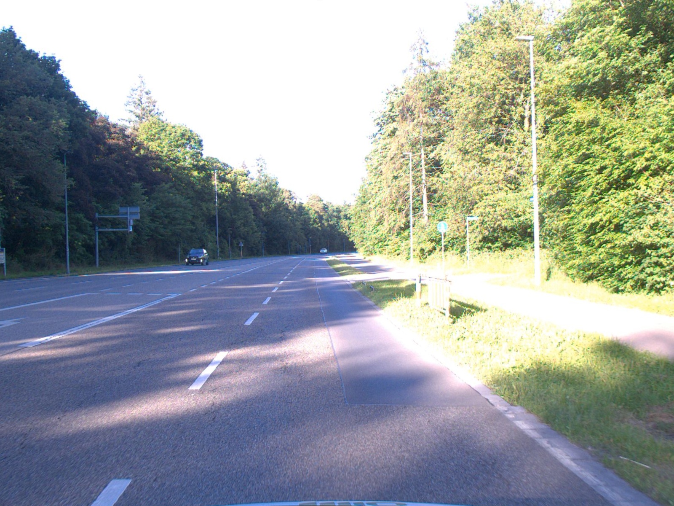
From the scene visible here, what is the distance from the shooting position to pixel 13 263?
44.8 metres

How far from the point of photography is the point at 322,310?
18463 millimetres

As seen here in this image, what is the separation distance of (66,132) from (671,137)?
129ft

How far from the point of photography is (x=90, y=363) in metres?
9.36

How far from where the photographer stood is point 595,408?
6855mm

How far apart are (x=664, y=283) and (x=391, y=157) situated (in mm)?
48402

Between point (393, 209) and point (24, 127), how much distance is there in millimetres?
44274

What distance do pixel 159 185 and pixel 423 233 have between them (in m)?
38.2

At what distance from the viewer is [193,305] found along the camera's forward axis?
19.7 meters

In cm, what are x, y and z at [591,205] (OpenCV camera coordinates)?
(740, -133, 2000)

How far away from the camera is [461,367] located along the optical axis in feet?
31.2

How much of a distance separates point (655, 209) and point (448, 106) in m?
24.8

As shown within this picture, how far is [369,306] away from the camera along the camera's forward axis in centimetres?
1994

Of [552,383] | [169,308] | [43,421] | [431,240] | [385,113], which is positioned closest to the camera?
[43,421]

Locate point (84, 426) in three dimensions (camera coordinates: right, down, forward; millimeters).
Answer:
(-2266, 1480, 6045)

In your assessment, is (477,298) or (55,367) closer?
(55,367)

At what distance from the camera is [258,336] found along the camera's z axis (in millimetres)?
12758

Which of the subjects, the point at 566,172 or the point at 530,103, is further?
the point at 530,103

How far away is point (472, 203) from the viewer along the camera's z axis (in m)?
47.8

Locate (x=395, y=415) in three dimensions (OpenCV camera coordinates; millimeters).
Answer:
(566, 1510, 6648)

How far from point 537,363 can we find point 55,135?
42.3 meters

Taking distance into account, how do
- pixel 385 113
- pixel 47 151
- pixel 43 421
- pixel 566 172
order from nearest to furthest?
pixel 43 421, pixel 566 172, pixel 47 151, pixel 385 113

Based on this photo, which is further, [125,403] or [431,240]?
[431,240]
